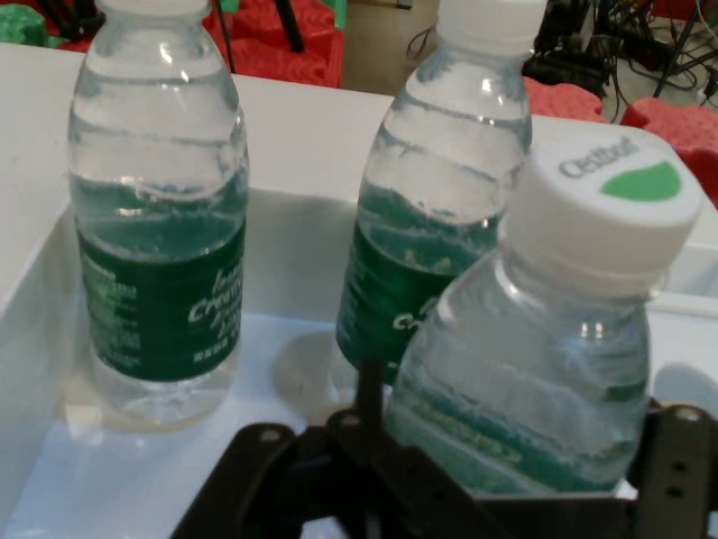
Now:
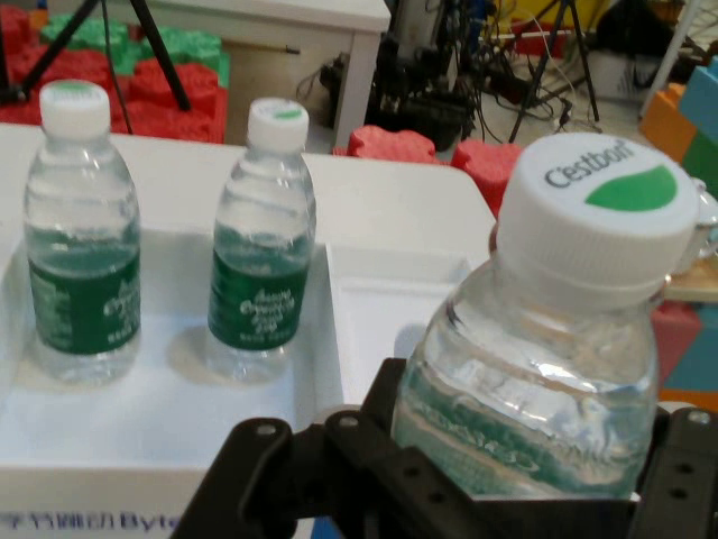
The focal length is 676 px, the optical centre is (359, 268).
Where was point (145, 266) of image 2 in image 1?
[250, 245]
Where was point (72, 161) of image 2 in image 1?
[144, 65]
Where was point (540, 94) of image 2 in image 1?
[682, 61]
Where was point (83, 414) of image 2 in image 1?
[153, 464]
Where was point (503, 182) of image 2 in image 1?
[696, 151]
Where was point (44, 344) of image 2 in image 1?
[100, 359]
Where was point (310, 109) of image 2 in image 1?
hidden
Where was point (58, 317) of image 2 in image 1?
[120, 322]
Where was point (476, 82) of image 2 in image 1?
[612, 43]
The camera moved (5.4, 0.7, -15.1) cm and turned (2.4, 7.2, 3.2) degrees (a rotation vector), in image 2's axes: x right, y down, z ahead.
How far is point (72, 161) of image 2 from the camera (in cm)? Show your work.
Match in image 1: (144, 65)
Lens distortion: small
Without the rotation = (144, 65) rotated by (-2.4, -7.2, -3.2) degrees = (38, 101)
Disparity in y = 101 - 161 = -60 px
Pixels from centre = 101 - 268 = -167 px
Depth = (focal length × move down - pixels from centre × move ahead) / disparity = (676 × 0.7 - (-167) × (-15.1)) / (-60) = (473.2 - 2521.7) / (-60) = -2048.5 / (-60) = 34.1 cm
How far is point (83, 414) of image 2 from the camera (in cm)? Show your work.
Match in image 1: (153, 464)
Lens distortion: small
Without the rotation = (153, 464) rotated by (-2.4, -7.2, -3.2) degrees = (65, 520)
Disparity in y = 520 - 414 = 106 px
Pixels from centre = 520 - 268 = 252 px
Depth = (focal length × move down - pixels from centre × move ahead) / disparity = (676 × 0.7 - 252 × (-15.1)) / 106 = (473.2 - (-3805.2)) / 106 = 4278.4 / 106 = 40.4 cm
